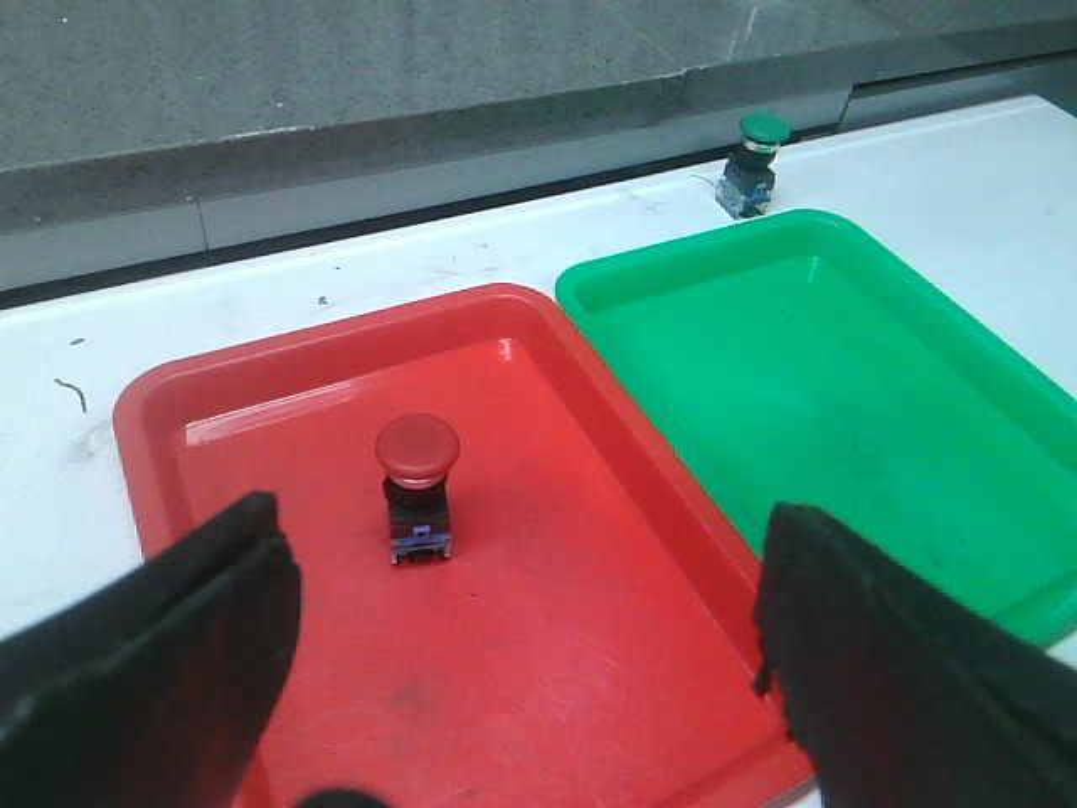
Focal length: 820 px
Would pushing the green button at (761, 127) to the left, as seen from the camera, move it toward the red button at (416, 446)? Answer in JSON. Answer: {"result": "yes"}
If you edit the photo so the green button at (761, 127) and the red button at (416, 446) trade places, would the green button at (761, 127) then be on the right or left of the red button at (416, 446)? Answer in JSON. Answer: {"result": "left"}
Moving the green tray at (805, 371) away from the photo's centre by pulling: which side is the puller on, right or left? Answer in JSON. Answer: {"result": "right"}
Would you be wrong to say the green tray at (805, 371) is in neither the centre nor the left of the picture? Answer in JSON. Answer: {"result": "no"}
